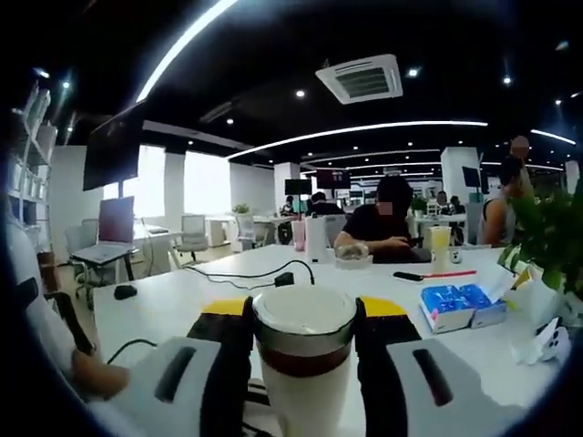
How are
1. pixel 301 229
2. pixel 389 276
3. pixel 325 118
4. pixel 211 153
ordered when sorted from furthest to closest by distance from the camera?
pixel 211 153 > pixel 325 118 > pixel 301 229 > pixel 389 276

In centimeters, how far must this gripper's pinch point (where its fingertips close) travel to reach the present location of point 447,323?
36.7

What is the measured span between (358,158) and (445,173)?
2726 millimetres

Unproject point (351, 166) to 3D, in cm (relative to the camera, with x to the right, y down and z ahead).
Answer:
(147.3, -139.8, 549.3)

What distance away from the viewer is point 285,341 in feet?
0.26

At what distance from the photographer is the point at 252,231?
368.5cm

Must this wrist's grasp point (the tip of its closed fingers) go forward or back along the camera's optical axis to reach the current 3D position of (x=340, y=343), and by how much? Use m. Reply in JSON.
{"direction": "back", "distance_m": 0.046}

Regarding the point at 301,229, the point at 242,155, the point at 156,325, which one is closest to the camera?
the point at 156,325

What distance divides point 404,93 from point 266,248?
332.3 centimetres

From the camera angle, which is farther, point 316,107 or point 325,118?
point 325,118

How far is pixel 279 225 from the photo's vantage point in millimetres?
3863

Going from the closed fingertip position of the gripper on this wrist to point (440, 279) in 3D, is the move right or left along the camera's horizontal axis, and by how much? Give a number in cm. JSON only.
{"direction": "right", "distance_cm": 47.9}

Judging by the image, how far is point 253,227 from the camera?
148.28 inches

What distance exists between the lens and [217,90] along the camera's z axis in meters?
2.57

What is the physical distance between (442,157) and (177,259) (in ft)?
21.90

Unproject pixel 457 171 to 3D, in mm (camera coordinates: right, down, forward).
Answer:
(4262, -1132, 3883)

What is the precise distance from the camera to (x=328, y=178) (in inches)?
126.23

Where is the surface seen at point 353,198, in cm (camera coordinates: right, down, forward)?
(142.7, -41.0, 512.5)

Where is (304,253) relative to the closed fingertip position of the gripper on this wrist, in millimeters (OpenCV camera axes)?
(6, 175, 948)

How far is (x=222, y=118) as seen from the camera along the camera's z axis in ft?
11.93

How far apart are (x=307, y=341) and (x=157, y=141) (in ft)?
17.38

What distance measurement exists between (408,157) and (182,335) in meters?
6.46

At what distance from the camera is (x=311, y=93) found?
288.1 cm

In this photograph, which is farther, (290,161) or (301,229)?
(290,161)

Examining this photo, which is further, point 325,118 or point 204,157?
point 204,157

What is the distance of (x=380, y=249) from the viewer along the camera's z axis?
90.9 centimetres

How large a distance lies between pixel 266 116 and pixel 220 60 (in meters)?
1.94
